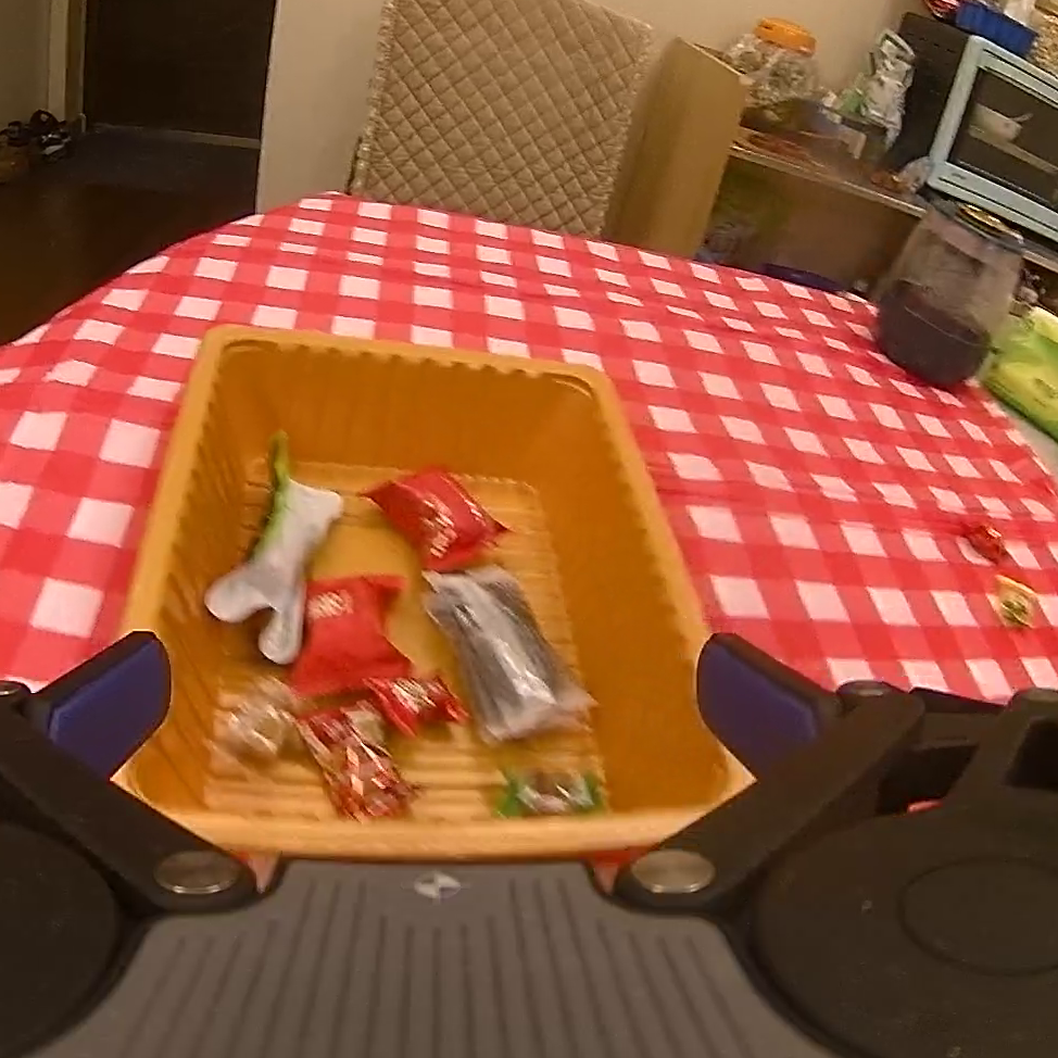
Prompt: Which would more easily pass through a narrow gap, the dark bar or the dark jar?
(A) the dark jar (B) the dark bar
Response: B

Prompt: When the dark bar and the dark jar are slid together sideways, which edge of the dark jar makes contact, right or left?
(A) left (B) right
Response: A

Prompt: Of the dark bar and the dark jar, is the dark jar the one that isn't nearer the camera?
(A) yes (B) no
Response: A

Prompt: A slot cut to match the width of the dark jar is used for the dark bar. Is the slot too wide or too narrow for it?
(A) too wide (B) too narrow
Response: A

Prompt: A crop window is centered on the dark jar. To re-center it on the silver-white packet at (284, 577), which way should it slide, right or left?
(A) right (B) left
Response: B

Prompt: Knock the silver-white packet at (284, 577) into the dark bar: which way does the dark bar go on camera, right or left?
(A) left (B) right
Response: B

